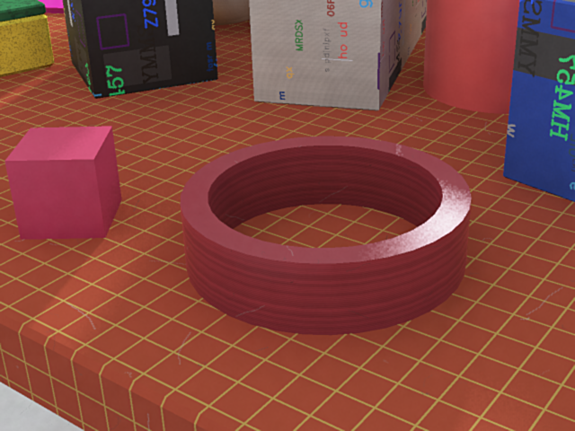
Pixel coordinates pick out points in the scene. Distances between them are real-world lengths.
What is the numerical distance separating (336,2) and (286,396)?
0.728ft

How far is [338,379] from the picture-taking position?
0.228 meters

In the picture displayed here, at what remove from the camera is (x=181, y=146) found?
0.375 metres

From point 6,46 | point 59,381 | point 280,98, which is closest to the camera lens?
point 59,381

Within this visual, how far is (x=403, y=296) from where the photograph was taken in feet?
0.807

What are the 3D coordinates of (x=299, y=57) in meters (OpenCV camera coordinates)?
(0.006, -0.076, 0.406)

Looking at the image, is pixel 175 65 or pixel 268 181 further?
pixel 175 65

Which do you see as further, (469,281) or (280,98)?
(280,98)

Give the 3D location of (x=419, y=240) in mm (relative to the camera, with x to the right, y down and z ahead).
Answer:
(38, 7, 245)

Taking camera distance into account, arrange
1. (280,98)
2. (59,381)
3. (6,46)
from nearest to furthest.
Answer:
1. (59,381)
2. (280,98)
3. (6,46)

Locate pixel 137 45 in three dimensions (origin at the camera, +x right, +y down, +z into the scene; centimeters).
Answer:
(-7.6, -8.6, 43.2)

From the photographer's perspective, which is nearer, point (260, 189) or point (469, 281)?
point (469, 281)

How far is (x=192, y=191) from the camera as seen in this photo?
0.278 meters

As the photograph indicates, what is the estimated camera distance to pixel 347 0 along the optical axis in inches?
15.24

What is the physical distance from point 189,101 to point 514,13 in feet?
0.530

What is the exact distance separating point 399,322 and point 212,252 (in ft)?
0.193

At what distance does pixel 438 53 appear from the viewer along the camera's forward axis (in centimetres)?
40.8

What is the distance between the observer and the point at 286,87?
415 millimetres

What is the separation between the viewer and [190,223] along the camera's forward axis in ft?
0.849

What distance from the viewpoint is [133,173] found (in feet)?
1.152

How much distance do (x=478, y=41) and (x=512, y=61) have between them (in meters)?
0.018

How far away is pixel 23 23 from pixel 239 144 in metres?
0.171

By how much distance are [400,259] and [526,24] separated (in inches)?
4.65
